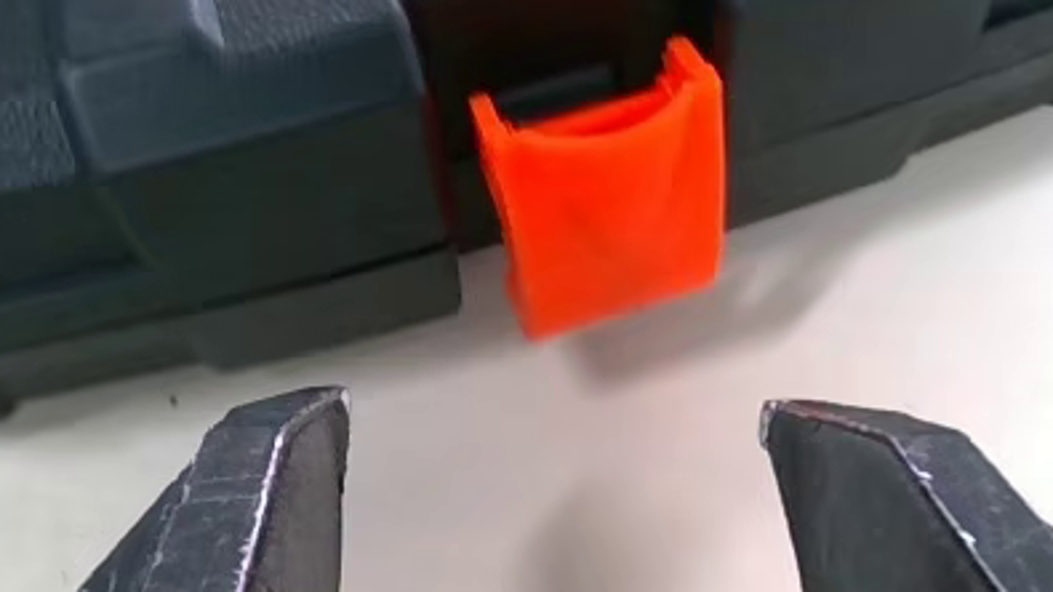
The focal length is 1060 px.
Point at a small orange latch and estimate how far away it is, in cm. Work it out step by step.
Pixel: (601, 188)
Opposite edges: (497, 218), (726, 155)
Size in pixels = sqrt((726 - 497)^2 + (218 - 155)^2) = 238 px
Real size: about 2.8 cm
Distance from the camera = focal length * real size / size in pixels = 1060 * 2.8 / 238 = 12.5 cm
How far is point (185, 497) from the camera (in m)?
0.079
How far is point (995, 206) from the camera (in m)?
0.161
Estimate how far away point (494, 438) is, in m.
0.149
